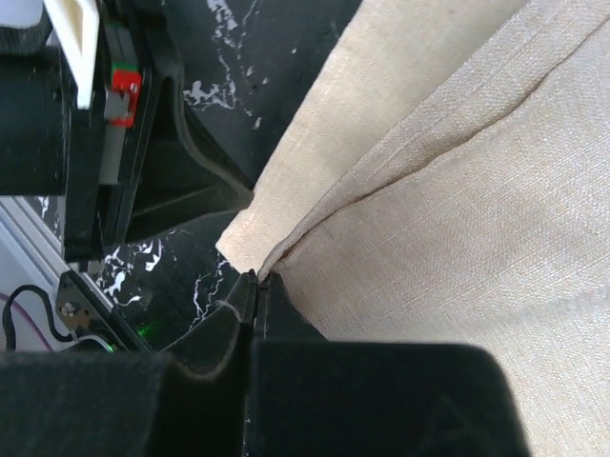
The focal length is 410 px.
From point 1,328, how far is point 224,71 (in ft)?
1.839

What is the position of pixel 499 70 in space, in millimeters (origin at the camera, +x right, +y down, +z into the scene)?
(72, -59, 157)

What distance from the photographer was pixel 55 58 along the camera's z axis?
0.134 m

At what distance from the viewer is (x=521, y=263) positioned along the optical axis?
16.7 cm

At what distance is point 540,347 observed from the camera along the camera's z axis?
175 mm

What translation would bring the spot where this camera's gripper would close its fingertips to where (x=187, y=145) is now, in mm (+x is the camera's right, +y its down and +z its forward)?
(-31, -52, 15)

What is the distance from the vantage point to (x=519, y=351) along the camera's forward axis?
18.0cm

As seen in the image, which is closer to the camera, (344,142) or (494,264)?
(494,264)

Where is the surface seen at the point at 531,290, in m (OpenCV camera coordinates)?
(0.090, 0.025, 0.169)

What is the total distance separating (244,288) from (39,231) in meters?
0.397

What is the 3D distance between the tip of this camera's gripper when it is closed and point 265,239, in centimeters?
9.8

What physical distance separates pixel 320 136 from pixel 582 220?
11.8cm

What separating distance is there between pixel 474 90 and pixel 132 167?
0.431ft

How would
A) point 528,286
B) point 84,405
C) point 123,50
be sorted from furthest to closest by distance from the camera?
1. point 528,286
2. point 123,50
3. point 84,405

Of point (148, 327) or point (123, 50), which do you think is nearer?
point (123, 50)

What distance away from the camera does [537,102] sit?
157 millimetres

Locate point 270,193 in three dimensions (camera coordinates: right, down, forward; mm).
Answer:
(-20, -20, 233)

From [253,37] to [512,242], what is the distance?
6.40 inches

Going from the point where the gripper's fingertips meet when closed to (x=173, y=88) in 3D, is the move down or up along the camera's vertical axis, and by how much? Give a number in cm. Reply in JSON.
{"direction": "up", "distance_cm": 6.6}

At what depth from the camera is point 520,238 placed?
0.544 feet

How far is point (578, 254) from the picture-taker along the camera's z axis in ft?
0.516

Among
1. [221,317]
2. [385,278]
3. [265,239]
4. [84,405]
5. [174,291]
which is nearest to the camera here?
[84,405]

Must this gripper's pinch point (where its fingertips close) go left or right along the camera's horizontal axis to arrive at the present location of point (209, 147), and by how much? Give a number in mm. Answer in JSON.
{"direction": "left", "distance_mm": 29}

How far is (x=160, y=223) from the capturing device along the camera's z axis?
204mm

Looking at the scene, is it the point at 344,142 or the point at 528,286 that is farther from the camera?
the point at 344,142

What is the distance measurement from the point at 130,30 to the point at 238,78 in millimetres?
106

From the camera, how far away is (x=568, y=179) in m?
0.155
